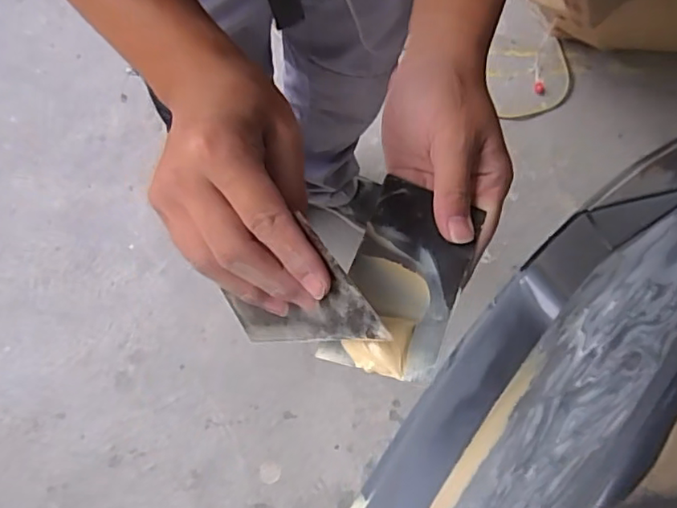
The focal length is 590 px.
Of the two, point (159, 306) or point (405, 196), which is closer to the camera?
point (405, 196)

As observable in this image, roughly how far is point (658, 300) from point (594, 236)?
22.4cm

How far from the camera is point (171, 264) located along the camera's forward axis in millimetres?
1172

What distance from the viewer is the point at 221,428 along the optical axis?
110.3cm

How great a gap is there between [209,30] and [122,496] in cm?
97.5

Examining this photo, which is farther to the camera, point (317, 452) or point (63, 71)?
point (63, 71)

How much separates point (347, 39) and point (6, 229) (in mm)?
885

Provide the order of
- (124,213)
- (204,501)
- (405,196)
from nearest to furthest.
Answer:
(405,196) → (204,501) → (124,213)

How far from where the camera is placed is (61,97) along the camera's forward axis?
1.313m

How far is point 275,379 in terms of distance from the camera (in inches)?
44.02

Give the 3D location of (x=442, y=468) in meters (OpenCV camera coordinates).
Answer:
(0.098, 0.201, 0.554)

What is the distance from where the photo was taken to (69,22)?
1.373 meters

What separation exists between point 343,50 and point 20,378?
88.2 cm

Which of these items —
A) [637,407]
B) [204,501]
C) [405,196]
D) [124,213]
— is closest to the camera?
[637,407]

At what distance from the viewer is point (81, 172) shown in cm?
125.8

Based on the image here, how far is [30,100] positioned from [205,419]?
81.5 centimetres

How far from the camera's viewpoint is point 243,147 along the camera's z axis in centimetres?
28.4

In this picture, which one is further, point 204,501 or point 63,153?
point 63,153

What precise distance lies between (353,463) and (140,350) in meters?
0.460

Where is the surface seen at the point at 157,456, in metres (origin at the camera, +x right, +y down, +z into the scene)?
(-0.337, 0.375, 1.093)

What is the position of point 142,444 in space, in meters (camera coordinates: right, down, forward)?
(-0.366, 0.355, 1.100)

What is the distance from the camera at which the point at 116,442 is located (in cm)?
110.1

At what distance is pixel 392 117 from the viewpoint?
37.0 cm
